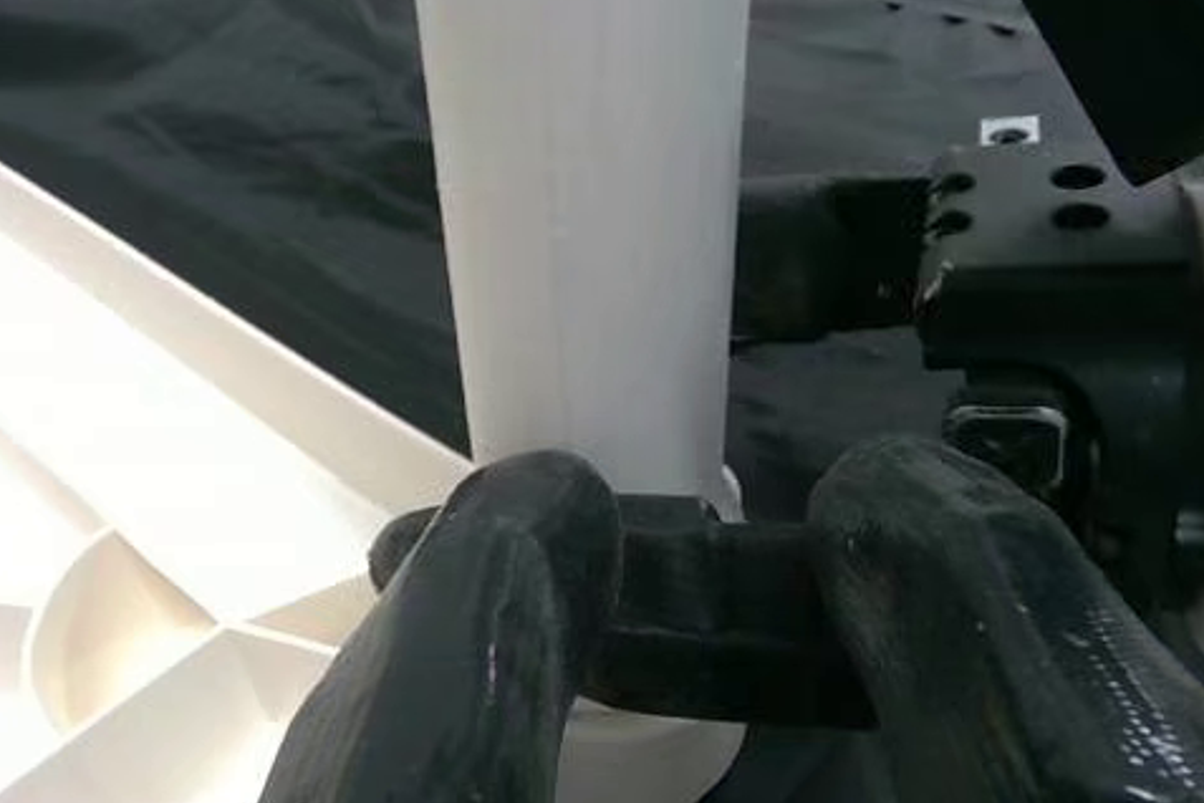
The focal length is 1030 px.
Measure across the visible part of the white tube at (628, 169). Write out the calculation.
True size ≈ 3.0 cm
Endpoints: (437, 169), (738, 169)
Size in the image = 738 − 437 = 301 px
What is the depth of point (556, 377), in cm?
10.7
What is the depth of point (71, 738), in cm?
12.6
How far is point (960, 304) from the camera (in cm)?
11.1
